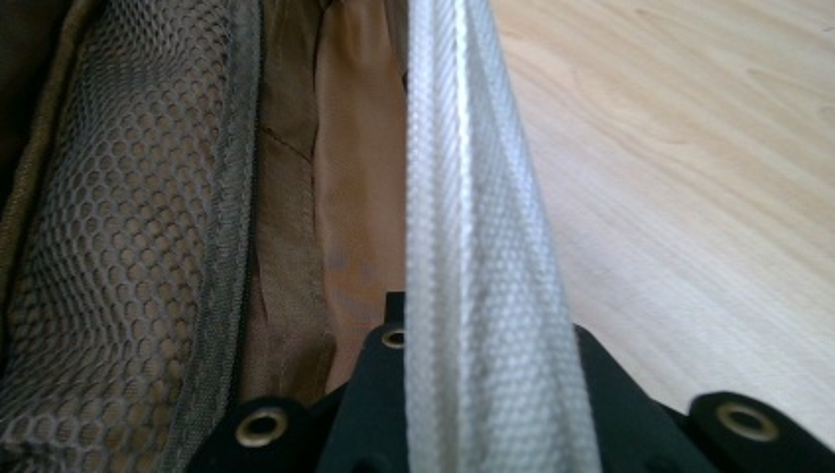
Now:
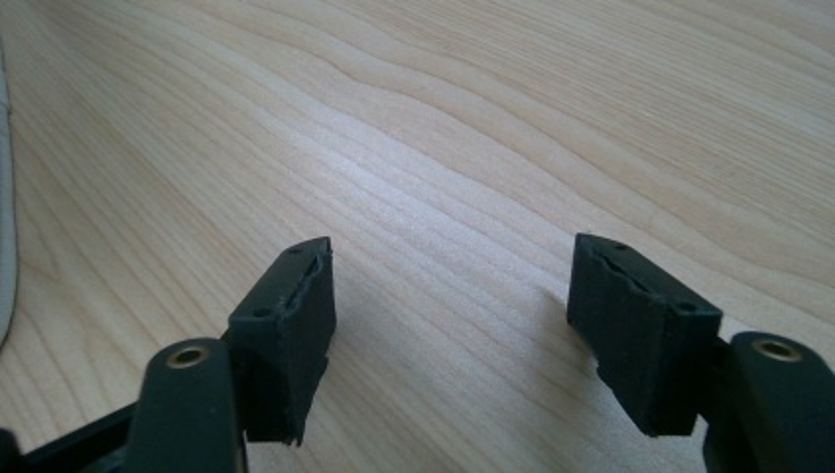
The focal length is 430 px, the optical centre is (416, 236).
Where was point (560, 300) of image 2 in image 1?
out of view
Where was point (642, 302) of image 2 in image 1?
on the gripper
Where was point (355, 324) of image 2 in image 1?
out of view
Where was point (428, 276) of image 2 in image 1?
out of view
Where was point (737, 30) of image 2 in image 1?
out of view
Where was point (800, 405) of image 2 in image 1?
on the gripper
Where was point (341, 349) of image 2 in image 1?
out of view
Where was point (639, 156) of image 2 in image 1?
hidden
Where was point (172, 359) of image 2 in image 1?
on the gripper
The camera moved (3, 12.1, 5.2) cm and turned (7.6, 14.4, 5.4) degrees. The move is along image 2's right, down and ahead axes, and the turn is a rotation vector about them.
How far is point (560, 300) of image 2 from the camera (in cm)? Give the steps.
In image 1: out of view, so can't triangulate
Depth by eye: about 11.1 cm
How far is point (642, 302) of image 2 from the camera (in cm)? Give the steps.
In image 1: it moves with the camera, so can't triangulate
Depth by eye: about 6.7 cm
